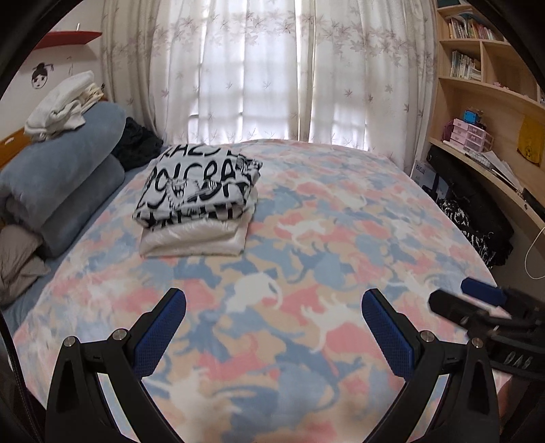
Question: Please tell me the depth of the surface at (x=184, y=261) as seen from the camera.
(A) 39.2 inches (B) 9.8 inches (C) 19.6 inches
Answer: C

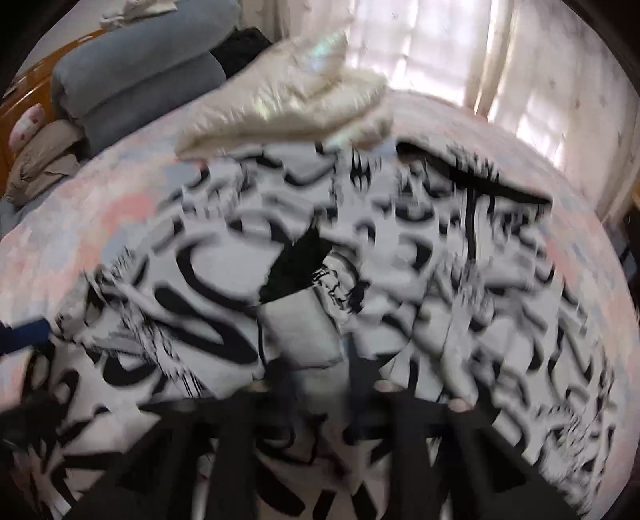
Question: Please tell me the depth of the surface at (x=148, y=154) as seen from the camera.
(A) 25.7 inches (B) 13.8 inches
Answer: B

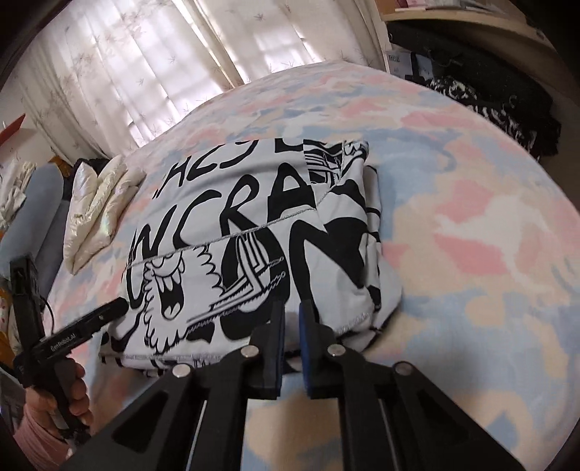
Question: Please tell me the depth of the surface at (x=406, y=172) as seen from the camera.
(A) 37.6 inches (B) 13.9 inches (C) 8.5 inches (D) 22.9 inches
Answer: C

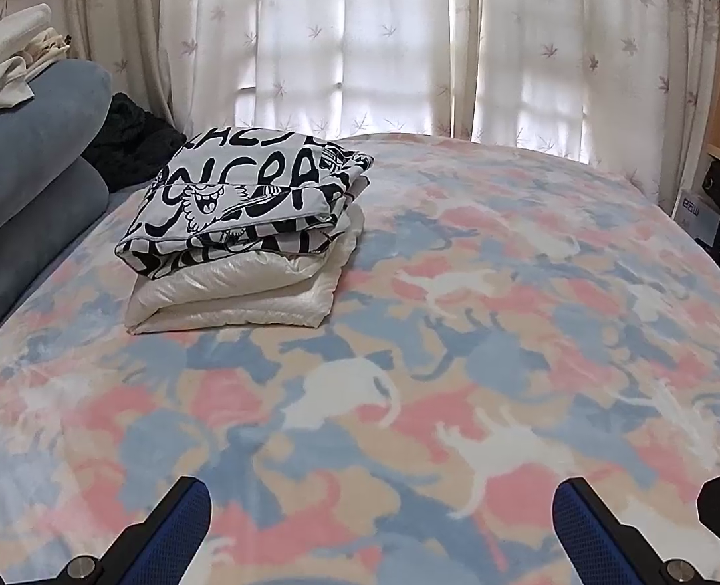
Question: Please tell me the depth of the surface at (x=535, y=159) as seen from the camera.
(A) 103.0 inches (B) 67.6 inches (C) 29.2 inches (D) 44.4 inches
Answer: D

